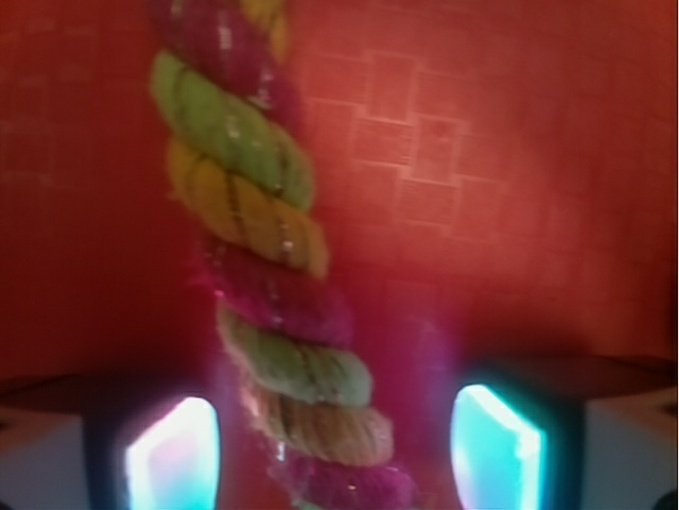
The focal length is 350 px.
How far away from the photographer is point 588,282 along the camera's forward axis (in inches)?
2.42

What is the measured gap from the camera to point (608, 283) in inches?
2.43

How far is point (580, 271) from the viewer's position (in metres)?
0.06

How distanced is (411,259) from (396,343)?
0.050 ft

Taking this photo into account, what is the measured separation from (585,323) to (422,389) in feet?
0.11

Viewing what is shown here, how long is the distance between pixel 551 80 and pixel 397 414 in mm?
64

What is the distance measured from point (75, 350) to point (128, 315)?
1.2 centimetres

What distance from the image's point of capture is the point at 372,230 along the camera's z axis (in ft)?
0.19

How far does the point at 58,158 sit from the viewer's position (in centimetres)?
5.6

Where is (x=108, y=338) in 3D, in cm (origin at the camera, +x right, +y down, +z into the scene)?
(-3.8, 1.4, 6.0)

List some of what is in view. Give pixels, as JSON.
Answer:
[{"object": "rope", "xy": [266, 267]}]

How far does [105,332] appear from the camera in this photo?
0.06 m

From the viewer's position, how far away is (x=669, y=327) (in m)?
0.06

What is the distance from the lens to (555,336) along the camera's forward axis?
63 mm

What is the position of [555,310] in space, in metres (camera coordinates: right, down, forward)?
(0.043, 0.009, 0.062)
